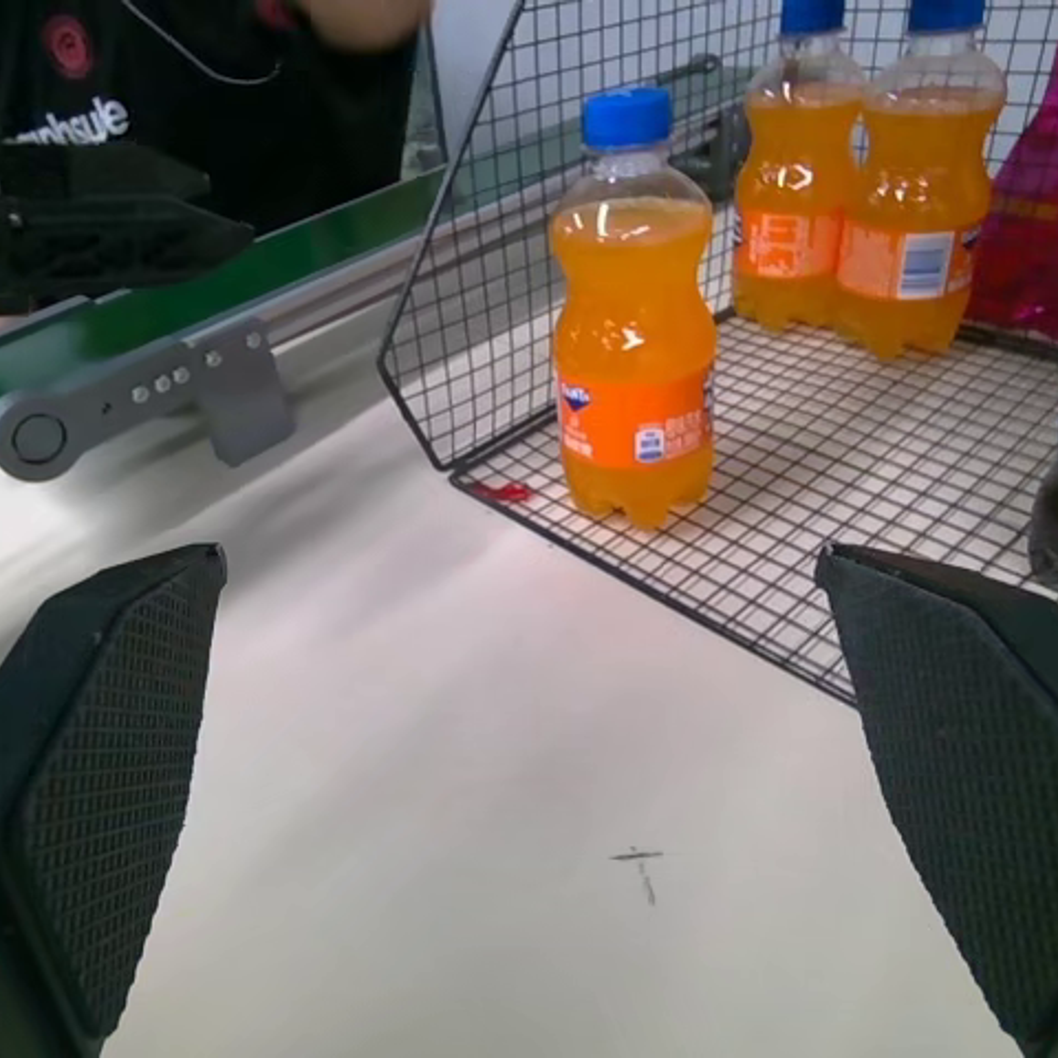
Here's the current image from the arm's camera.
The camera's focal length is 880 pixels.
length estimate for the bottle (cm):
16.2
width across the bottle (cm):
5.4
the bottle z distance from camera (cm):
31.1
